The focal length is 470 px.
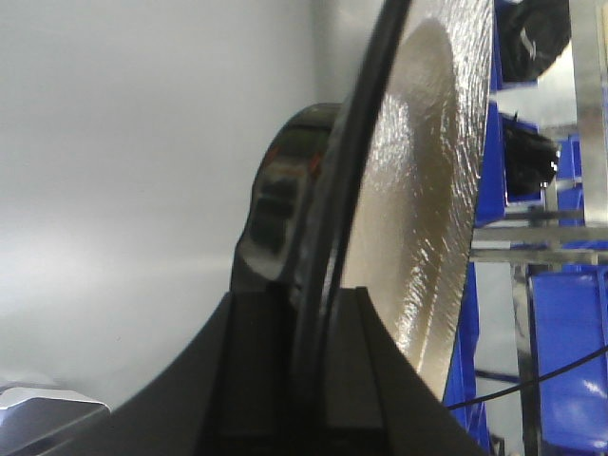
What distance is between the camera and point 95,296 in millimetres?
1072

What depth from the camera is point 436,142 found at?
20.4 centimetres

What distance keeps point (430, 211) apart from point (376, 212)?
0.124 ft

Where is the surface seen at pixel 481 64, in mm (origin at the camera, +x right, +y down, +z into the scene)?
(78, -59, 194)

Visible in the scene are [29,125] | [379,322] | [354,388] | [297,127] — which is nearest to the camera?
[354,388]

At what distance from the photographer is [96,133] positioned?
41.73 inches

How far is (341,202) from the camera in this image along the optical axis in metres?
0.09

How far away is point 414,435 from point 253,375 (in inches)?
1.17

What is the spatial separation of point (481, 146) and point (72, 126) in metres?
1.00

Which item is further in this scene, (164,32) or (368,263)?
(164,32)

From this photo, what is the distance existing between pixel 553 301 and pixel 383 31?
2.65 m

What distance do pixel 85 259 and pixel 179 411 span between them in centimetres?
106.6

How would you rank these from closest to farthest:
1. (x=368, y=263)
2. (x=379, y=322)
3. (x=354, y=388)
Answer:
(x=354, y=388)
(x=379, y=322)
(x=368, y=263)

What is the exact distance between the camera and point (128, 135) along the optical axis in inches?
43.93

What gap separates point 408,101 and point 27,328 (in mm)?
1037

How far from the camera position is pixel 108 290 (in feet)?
3.56

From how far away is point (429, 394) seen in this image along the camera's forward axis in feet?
0.25

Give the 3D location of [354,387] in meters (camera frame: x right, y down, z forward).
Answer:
(0.010, 0.029, 0.076)

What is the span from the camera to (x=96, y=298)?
107.4cm

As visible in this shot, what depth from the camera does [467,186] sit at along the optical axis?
223 millimetres

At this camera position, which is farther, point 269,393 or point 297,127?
point 297,127

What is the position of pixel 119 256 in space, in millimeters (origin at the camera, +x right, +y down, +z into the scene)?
(-403, 116, 1094)

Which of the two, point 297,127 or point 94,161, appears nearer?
point 297,127
